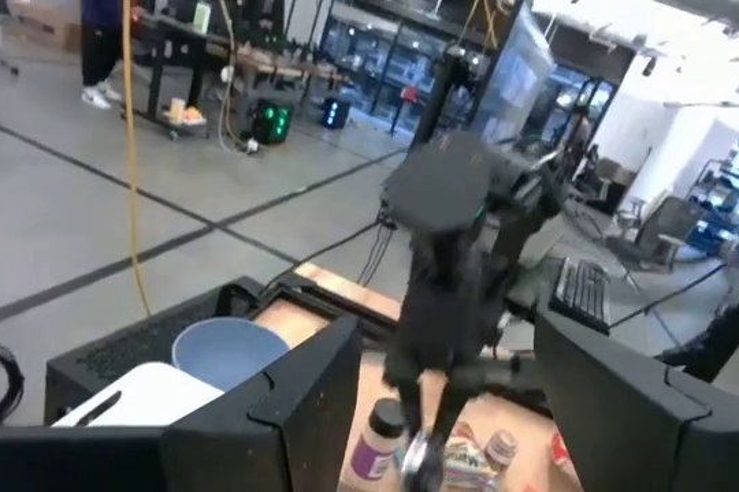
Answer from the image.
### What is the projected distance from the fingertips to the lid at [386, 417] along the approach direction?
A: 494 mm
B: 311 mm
B

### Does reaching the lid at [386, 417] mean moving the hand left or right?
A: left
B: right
A

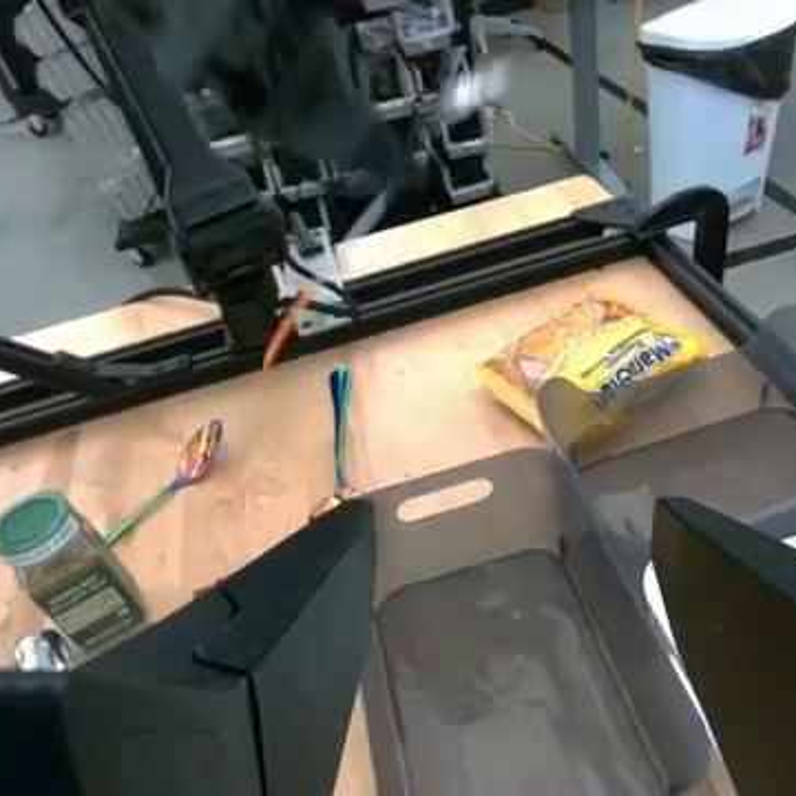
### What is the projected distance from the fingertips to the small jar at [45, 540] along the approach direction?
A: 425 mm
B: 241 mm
B

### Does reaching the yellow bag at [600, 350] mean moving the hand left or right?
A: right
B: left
A

